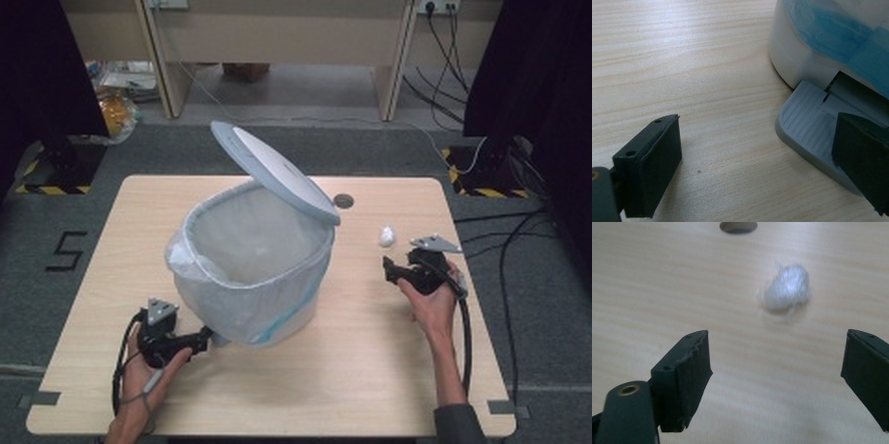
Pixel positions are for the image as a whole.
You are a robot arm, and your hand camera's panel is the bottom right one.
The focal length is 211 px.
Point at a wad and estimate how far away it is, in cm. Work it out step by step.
Location: (786, 287)
Edges: (763, 292), (809, 283)
Apparent size = sqrt((809 - 763)^2 + (292 - 283)^2) = 47 px
Real size: about 4.4 cm
Depth = focal length * real size / apparent size = 211 * 4.4 / 47 = 19.8 cm
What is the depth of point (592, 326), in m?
0.175
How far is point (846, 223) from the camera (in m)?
0.281
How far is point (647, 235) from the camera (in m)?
0.260
